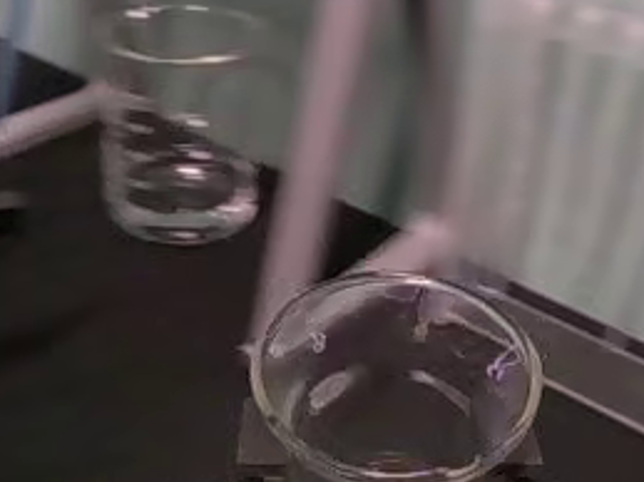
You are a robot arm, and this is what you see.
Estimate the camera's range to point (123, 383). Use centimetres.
Roughly 46.5 cm from the viewpoint.

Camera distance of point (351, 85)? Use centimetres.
Point (351, 85) sits about 42.2 cm away.

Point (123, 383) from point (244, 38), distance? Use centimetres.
About 21.2 cm.

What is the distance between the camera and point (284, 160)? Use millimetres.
Somewhere near 644 mm.

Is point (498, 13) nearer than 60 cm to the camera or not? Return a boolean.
true

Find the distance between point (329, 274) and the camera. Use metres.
Close to 0.552 m.

